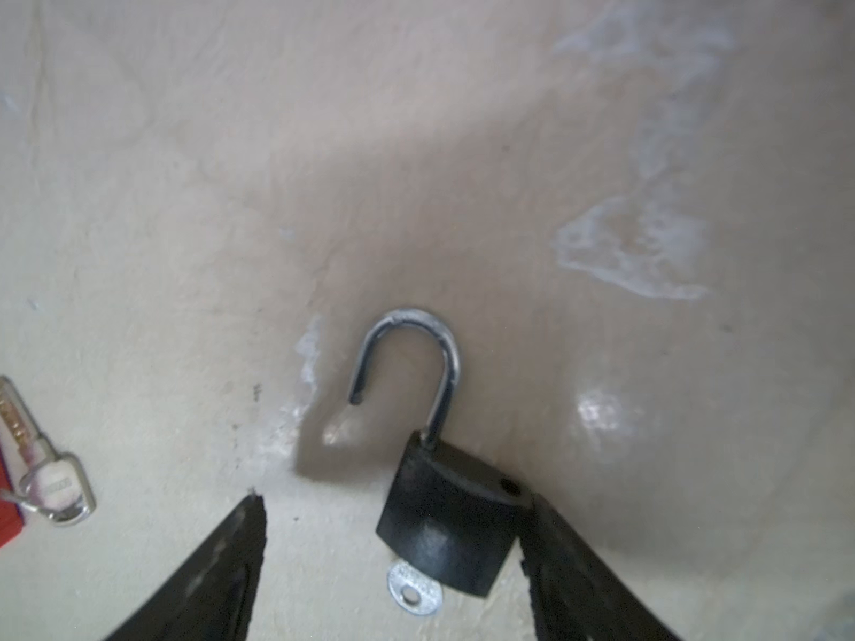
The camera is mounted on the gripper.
**Question:** Suppose someone stood far beyond both objects, looking straight back toward the camera. Which would be farther from them, the key seen at (54, 488) or the black padlock seen at (457, 508)?
**Answer:** the black padlock

**Question:** Would moving the gripper left in the camera's view bring it closer to the key seen at (54, 488)?
**Answer:** yes

**Question:** Measuring horizontal pixel position from the image's left edge, is the key seen at (54, 488) nearer to that edge than the black padlock seen at (457, 508)?
**Answer:** yes

